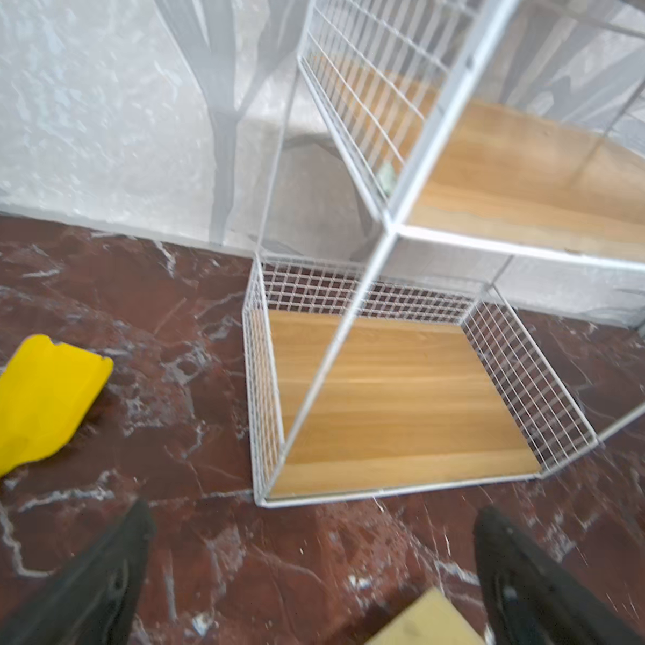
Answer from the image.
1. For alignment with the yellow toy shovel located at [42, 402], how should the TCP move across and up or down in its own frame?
Left by 20.1 centimeters, down by 8.8 centimeters.
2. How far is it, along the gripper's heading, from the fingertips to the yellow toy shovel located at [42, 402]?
16.2 centimeters.
